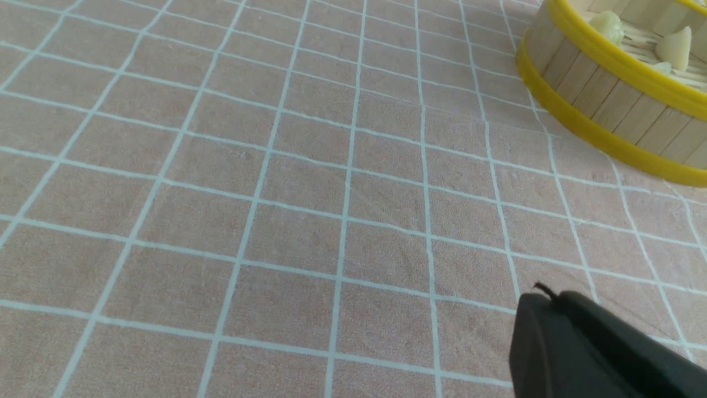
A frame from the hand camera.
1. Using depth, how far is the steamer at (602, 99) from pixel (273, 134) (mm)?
about 239 mm
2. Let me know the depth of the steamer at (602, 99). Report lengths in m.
about 0.363 m
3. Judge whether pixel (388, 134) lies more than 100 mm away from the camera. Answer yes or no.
yes
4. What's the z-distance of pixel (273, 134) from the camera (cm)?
about 30.0 cm
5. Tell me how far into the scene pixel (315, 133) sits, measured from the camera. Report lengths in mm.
about 311 mm
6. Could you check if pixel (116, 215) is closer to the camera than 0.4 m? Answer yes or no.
yes
